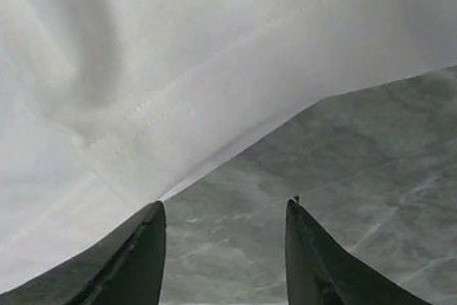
Moving forward 0.05 m along where it's aimed, does the hand stay short of the white cloth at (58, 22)? Answer yes or no. -> No
To center the gripper on the white cloth, go left or right? -> Left
